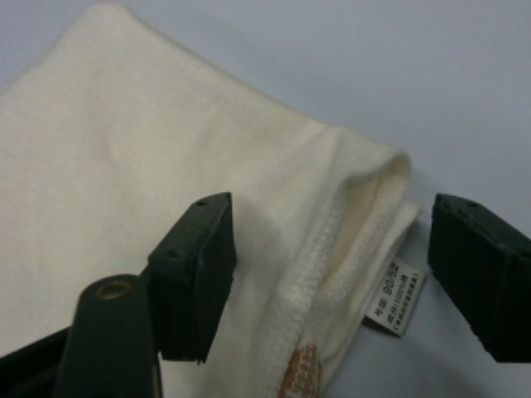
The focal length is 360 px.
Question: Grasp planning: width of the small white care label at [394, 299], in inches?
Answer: Approx. 0.5 inches.

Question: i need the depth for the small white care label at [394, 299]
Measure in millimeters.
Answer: Approx. 102 millimeters.

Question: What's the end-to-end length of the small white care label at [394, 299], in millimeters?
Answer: Approx. 20 millimeters.

